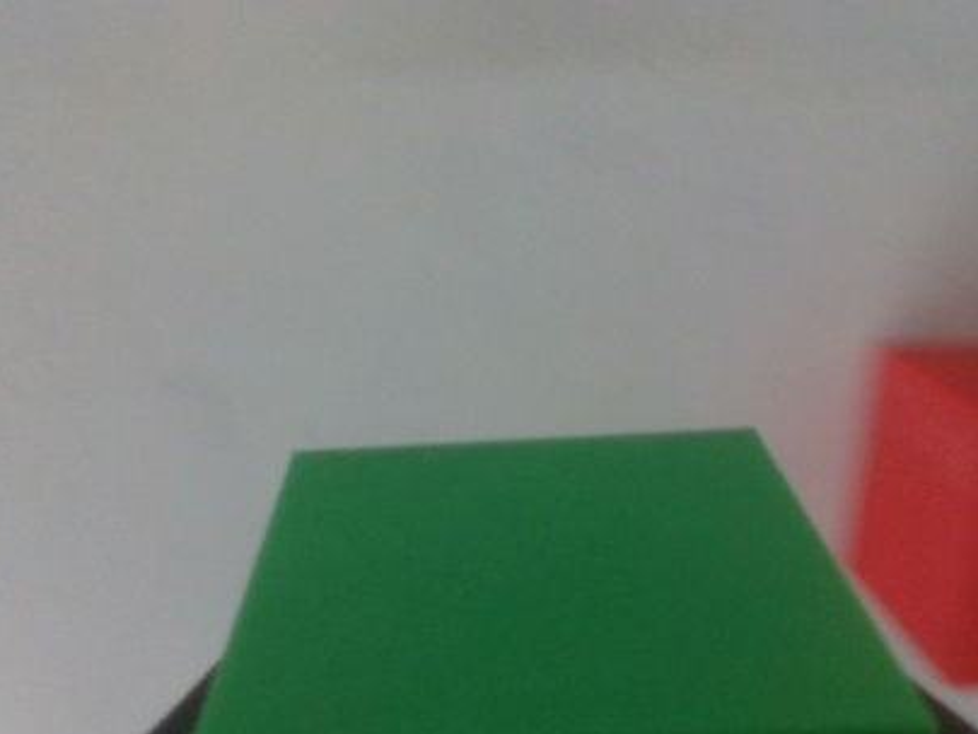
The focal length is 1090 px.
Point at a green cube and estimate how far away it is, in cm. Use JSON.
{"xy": [556, 674], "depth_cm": 8.4}
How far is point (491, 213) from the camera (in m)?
0.201
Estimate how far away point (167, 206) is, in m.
0.193
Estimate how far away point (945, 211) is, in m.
0.211
